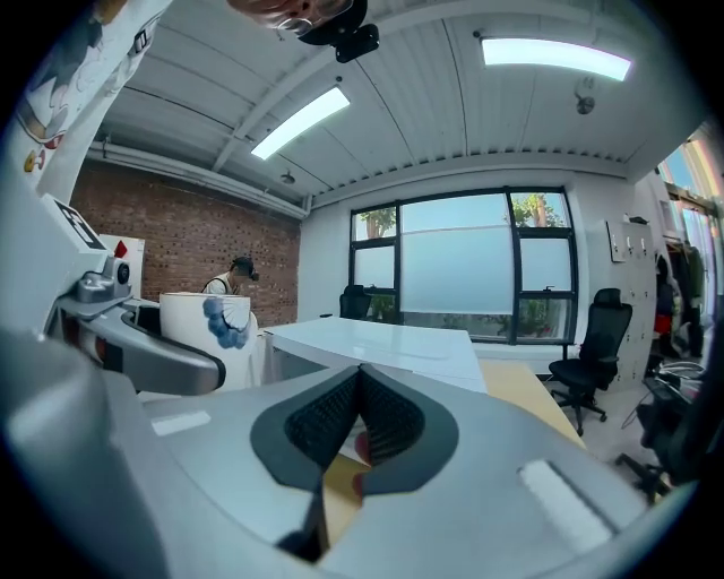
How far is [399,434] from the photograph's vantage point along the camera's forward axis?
66mm

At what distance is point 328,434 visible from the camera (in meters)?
0.072

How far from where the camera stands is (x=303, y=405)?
0.198 feet

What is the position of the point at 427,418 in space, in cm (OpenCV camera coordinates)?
(2.4, 5.0, 5.3)

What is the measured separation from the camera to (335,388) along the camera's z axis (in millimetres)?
78

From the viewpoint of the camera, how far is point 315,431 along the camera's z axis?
0.064 metres

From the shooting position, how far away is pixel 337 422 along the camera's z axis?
7.8 cm

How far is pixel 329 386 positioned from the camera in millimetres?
78

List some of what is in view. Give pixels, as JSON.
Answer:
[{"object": "cup", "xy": [207, 335]}]

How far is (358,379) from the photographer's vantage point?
94mm
